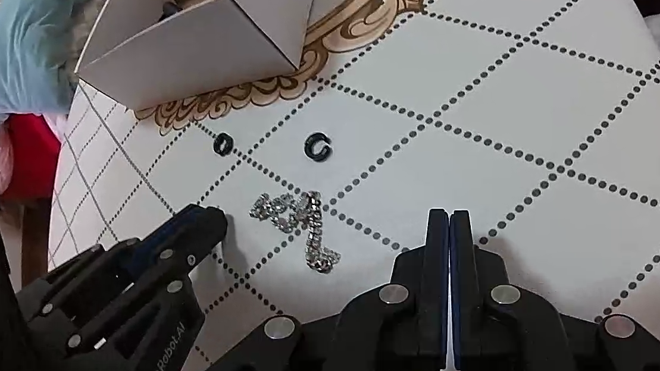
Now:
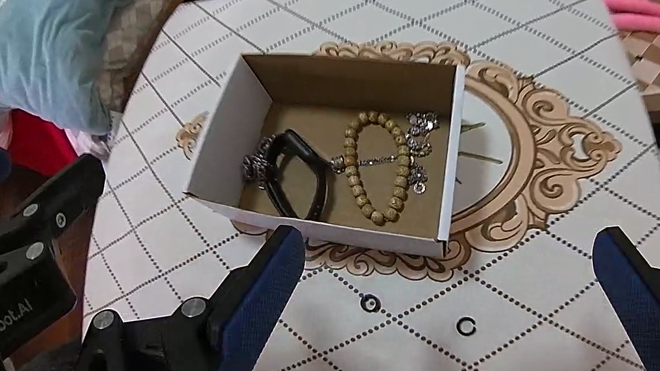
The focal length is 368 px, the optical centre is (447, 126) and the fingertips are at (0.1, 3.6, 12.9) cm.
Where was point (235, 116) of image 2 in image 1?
[130, 9]
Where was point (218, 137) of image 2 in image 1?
[111, 26]
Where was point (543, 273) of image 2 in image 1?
[416, 58]
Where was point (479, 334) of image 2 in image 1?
[333, 155]
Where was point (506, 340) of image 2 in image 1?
[373, 160]
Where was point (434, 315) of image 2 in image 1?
[283, 141]
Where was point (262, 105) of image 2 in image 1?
[158, 2]
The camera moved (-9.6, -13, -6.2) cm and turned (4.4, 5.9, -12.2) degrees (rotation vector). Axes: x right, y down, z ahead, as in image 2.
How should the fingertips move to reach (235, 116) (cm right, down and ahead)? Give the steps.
Match in image 1: (130, 9)
Lens distortion: too large to triangulate
Depth ≈ 25.3 cm
Right of the camera ≈ -16.6 cm
Down from the camera ≈ -0.8 cm
From the fingertips = (right, down, depth) - fingertips = (-16.6, -0.8, 25.3) - (0.1, 3.6, 12.9) = (-16.7, -4.4, 12.4) cm
Is that point where the fingertips would close? no
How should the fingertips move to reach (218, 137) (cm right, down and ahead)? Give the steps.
Match in image 1: (111, 26)
Lens distortion: too large to triangulate
Depth ≈ 23.3 cm
Right of the camera ≈ -16.9 cm
Down from the camera ≈ 0.8 cm
From the fingertips = (right, down, depth) - fingertips = (-16.9, 0.8, 23.3) - (0.1, 3.6, 12.9) = (-17.0, -2.8, 10.4) cm
Is that point where the fingertips would close? no
